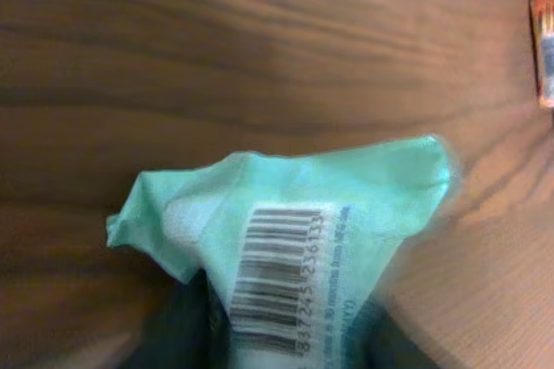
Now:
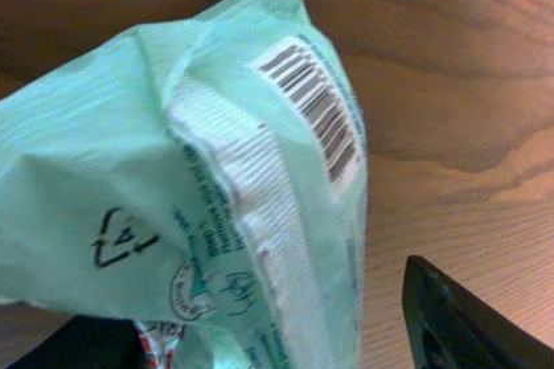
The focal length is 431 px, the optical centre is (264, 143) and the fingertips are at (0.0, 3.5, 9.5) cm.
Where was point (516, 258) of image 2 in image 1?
[499, 273]
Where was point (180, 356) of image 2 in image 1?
out of view
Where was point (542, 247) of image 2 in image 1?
[521, 257]
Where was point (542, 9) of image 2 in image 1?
[453, 61]
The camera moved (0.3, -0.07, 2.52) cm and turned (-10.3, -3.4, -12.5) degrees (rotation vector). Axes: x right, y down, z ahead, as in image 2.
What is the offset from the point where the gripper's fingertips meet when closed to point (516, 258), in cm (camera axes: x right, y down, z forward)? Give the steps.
Same point in image 1: (499, 273)
Lens distortion: small
Without the rotation = (499, 273) rotated by (10.3, 3.4, 12.5) degrees = (496, 244)
Shift in x = 496 − 516 = -20 px
Pixels from centre = 496 − 264 = 232 px
Depth = (focal length × move right − pixels from centre × move ahead) ÷ shift = (431 × 0.3 − 232 × 2.52) ÷ (-20) = (129.3 − 584.64) ÷ (-20) = -455.34 ÷ (-20) = 22.8 cm
Right of the camera ≈ 13.5 cm
Down from the camera ≈ 6.1 cm
Offset = (right, down, depth) − fingertips = (13.5, 6.1, 22.8) − (0.0, 3.5, 9.5) = (13.5, 2.6, 13.3) cm
Between the fingers? no
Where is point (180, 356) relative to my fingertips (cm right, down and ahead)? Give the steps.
Same point in image 1: out of view, so can't triangulate
Estimated depth ≈ 7.7 cm
Right of the camera = (x − centre x) × depth ÷ focal length = (180 − 264) × 7.7 ÷ 431 = -1.5 cm
Down from the camera = (y − centre y) × depth ÷ focal length = (356 − 143) × 7.7 ÷ 431 = 3.8 cm
Offset = (right, down, depth) − fingertips = (-1.5, 3.8, 7.7) − (0.0, 3.5, 9.5) = (-1.5, 0.3, -1.8) cm
Between the fingers? yes
